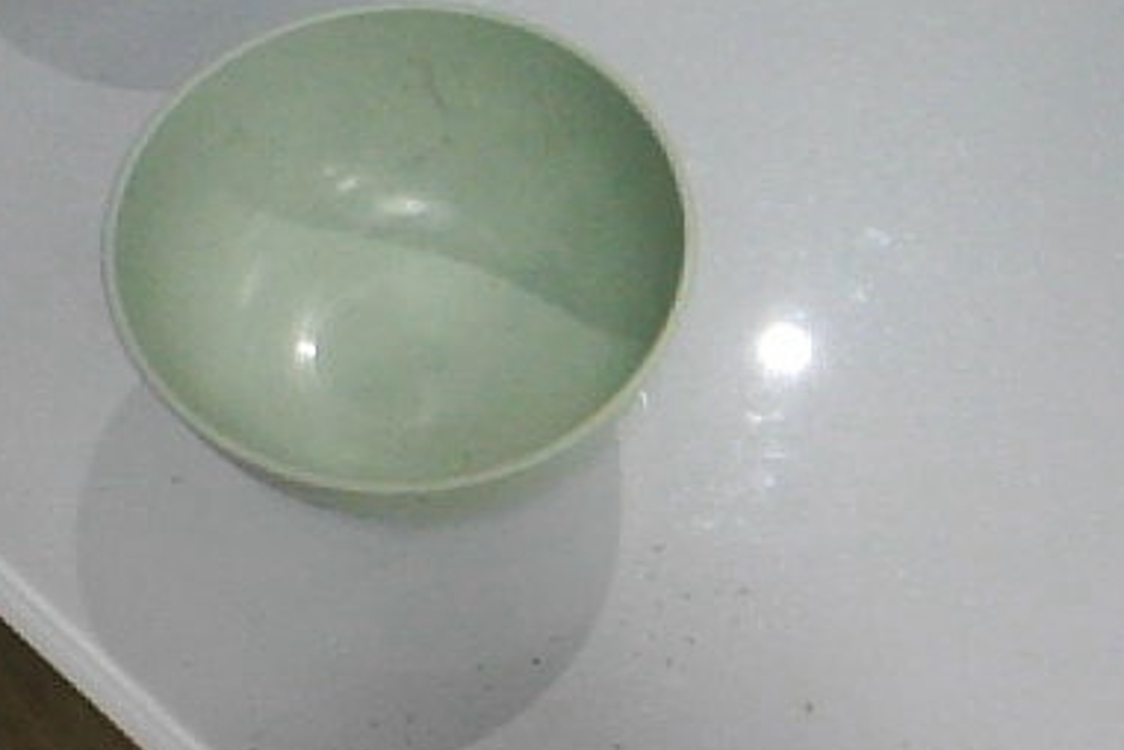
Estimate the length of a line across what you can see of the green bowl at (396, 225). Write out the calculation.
True span ≈ 13.0 cm
Edges: (107, 249), (682, 249)
Span in the image = 682 - 107 = 575 px
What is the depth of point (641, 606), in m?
0.360
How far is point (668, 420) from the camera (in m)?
0.381
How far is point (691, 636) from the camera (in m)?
0.357
